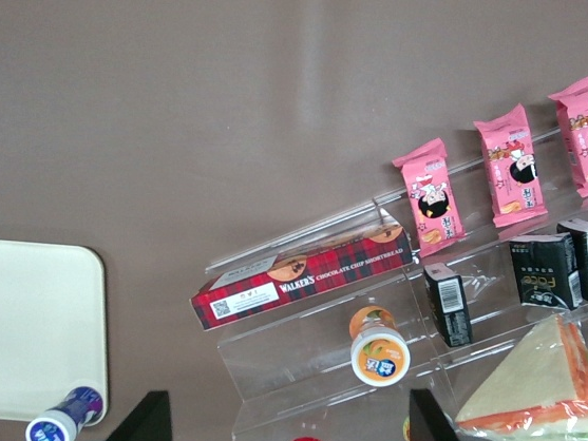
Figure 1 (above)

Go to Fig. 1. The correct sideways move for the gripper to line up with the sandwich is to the right.
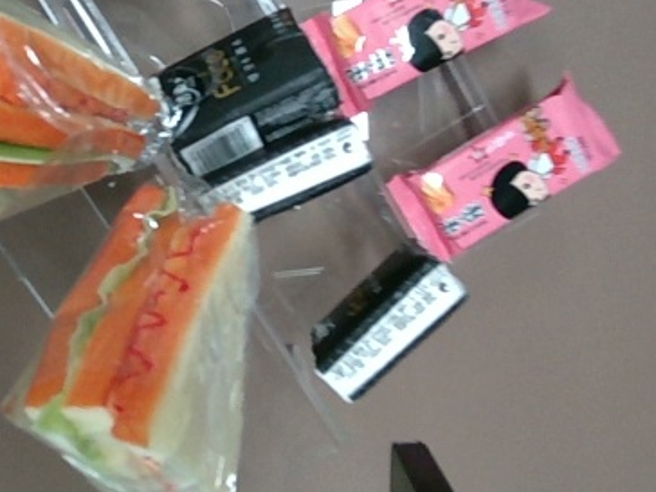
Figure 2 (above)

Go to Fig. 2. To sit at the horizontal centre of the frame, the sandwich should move right.
